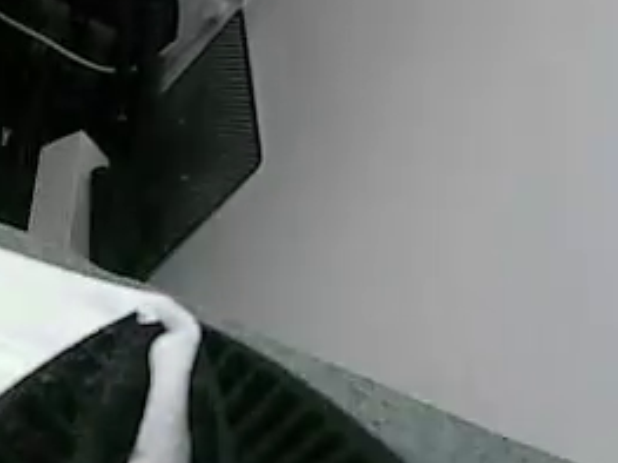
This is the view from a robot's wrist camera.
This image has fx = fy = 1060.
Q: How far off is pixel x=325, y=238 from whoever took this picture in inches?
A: 38.2 inches
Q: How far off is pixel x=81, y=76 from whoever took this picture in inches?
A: 66.3 inches
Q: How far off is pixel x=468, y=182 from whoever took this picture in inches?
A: 32.5 inches
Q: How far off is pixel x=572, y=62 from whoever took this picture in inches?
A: 30.7 inches
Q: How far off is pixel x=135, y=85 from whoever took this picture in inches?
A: 63.1 inches
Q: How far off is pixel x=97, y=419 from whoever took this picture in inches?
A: 4.5 inches
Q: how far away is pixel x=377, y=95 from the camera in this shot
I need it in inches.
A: 39.3 inches
